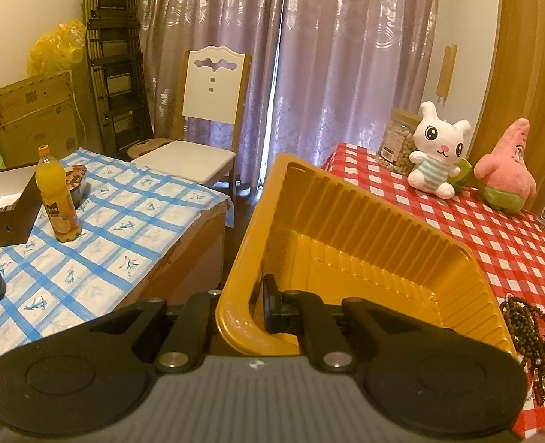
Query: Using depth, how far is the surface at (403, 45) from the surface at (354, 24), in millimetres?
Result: 279 millimeters
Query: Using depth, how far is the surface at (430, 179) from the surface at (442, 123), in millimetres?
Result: 122 millimeters
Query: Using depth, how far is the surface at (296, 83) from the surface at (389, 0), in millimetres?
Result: 733 millimeters
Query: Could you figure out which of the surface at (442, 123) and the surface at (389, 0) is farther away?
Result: The surface at (389, 0)
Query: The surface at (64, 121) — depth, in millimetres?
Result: 936 millimeters
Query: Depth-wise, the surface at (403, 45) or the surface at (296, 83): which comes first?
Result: The surface at (403, 45)
